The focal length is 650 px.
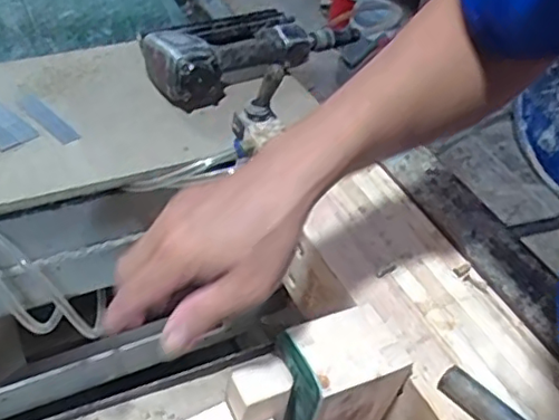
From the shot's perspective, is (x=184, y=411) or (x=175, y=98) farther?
(x=184, y=411)

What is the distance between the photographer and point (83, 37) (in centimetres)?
102.4

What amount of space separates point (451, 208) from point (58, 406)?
613 millimetres

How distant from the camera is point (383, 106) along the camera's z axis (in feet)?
1.44

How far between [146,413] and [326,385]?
526 mm

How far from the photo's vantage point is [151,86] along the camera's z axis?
0.79 meters

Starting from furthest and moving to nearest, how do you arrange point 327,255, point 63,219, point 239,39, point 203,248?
point 239,39, point 63,219, point 327,255, point 203,248

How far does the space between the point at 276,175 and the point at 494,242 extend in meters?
0.30

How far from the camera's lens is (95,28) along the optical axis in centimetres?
104.0

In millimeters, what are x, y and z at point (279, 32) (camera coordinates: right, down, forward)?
(-2, -217, 806)

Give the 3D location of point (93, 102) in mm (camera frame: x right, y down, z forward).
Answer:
(-223, -129, 756)

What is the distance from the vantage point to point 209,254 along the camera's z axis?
406 mm

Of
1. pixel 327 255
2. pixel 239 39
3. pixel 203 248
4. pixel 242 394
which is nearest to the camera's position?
pixel 203 248

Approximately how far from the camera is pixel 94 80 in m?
0.79

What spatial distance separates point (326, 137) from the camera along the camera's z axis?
42.9cm

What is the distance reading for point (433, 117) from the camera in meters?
0.46

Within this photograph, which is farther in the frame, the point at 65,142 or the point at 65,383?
the point at 65,383

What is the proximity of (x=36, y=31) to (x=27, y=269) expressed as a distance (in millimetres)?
506

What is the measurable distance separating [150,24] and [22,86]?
36.4 cm

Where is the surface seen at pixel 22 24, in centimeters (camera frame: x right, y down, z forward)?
(-41.6, -30.2, 101.3)

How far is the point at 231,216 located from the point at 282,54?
439 millimetres

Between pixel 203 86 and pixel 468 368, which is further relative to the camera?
pixel 203 86

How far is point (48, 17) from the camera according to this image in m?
1.04
